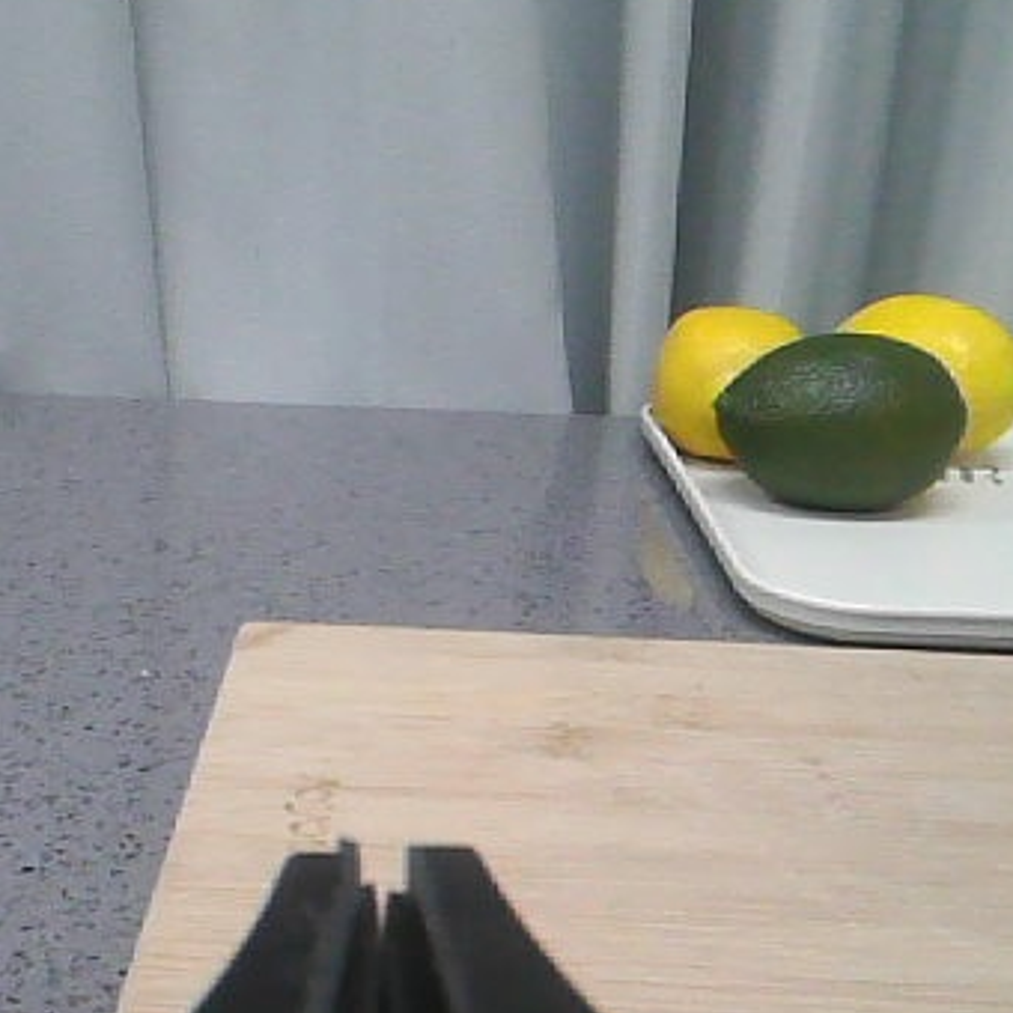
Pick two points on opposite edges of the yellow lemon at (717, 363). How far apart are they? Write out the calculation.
Physical size ~ 6.3 cm
Endpoints: (673, 442), (749, 307)
Apparent size = sqrt((749 - 673)**2 + (442 - 307)**2) = 155 px
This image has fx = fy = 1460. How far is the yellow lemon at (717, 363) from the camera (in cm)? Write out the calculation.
Distance = focal length * physical size / apparent size = 1460 * 6.3 / 155 = 59.3 cm
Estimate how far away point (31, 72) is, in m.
0.624
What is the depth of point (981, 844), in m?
0.293
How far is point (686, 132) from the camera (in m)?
0.670
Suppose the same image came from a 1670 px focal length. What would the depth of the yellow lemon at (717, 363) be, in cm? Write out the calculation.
Distance = focal length * physical size / apparent size = 1670 * 6.3 / 155 = 67.9 cm
